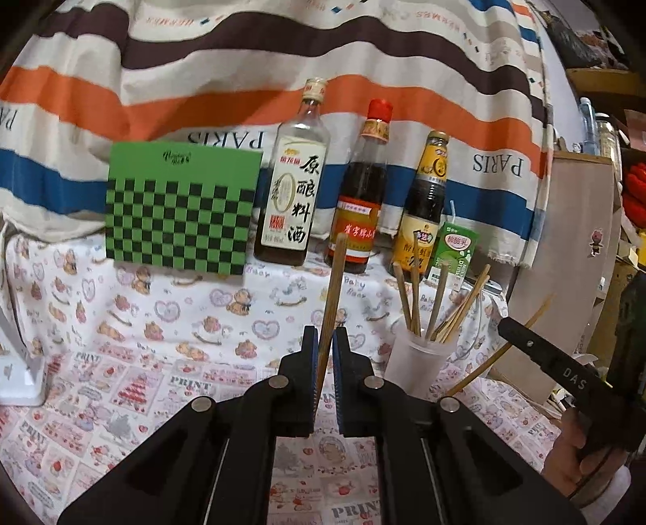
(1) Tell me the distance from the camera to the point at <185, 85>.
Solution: I'd say 21.5 cm.
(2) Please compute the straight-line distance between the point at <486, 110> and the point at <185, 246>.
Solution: Best guess: 55.5 cm.
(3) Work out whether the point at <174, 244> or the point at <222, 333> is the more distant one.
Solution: The point at <222, 333> lies farther out.
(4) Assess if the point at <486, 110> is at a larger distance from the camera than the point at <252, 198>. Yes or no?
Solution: yes
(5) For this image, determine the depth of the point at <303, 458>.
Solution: Depth: 19.7 cm.
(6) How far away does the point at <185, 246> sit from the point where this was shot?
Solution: Depth: 23.2 cm.
